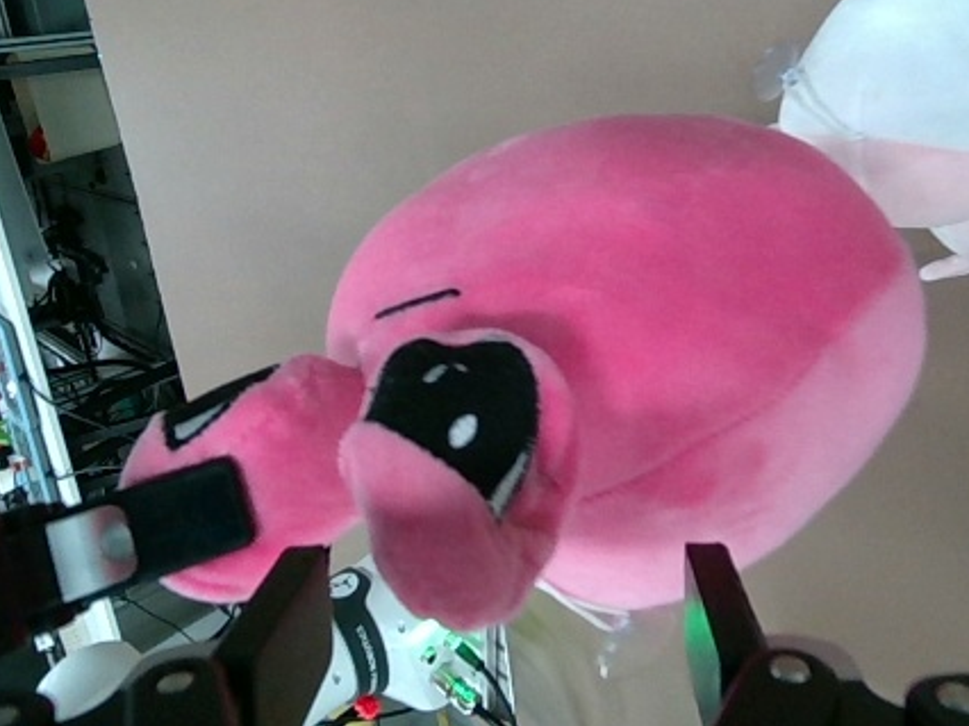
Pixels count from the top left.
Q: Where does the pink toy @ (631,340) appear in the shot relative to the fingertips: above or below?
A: In the shot, the pink toy @ (631,340) is above the fingertips.
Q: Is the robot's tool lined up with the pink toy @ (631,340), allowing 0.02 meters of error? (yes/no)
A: no
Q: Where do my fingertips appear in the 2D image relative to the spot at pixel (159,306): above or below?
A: In the 2D image, the fingertips are below the spot at pixel (159,306).
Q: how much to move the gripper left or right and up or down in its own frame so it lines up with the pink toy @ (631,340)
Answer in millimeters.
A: Go 28 millimeters to the right and 35 millimeters up.
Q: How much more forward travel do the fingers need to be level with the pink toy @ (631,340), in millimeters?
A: 51 millimeters ahead.
